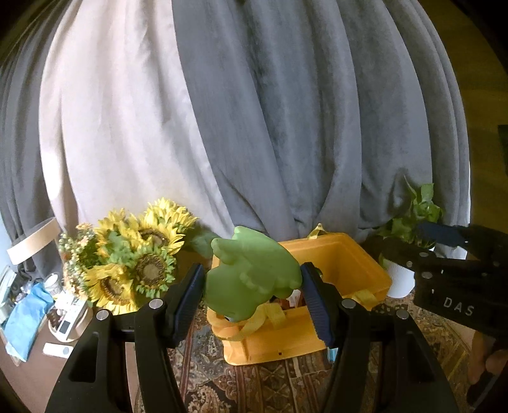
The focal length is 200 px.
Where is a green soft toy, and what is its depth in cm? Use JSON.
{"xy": [256, 270], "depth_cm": 10.2}
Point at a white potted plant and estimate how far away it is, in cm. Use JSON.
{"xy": [401, 278], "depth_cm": 32.9}
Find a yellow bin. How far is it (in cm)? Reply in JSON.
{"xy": [344, 264], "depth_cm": 38.6}
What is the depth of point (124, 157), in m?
0.35
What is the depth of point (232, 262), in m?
0.10
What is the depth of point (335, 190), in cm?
36.8
